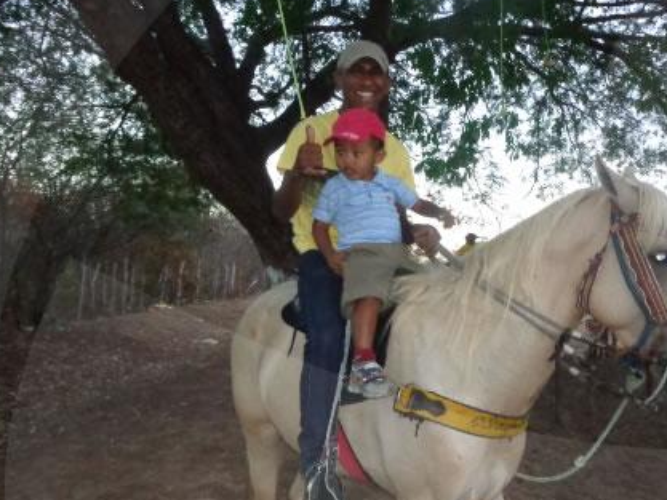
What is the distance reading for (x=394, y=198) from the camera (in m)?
2.87

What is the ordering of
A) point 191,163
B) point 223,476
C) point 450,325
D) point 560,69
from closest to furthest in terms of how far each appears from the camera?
point 450,325
point 223,476
point 191,163
point 560,69

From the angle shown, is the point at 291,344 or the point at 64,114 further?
the point at 64,114

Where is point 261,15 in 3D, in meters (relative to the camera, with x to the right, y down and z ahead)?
(-0.79, -2.63, 6.85)

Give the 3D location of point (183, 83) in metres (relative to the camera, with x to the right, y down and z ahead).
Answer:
(-1.43, -1.59, 5.92)

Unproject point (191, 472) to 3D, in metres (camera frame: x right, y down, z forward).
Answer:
(-1.20, 1.89, 5.20)

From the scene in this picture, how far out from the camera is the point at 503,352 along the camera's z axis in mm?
2330

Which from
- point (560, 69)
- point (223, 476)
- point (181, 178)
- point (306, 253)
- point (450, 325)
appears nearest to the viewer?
point (450, 325)

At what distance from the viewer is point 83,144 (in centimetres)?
860

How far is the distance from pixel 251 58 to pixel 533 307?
6288 millimetres

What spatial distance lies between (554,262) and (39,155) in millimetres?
9327

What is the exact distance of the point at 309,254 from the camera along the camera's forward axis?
2941 mm

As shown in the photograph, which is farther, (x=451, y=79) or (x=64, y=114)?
(x=64, y=114)

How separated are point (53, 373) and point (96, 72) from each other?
14.7 ft

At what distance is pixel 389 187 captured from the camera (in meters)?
2.84

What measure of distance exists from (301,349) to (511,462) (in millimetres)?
1166

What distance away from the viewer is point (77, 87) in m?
8.49

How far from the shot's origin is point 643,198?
212cm

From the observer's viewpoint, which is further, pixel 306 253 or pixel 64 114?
pixel 64 114

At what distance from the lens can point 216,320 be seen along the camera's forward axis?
16.5 meters

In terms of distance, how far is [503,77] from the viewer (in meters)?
5.86

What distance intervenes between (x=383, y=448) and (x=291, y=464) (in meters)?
3.39

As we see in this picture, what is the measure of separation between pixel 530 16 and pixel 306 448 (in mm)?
5812
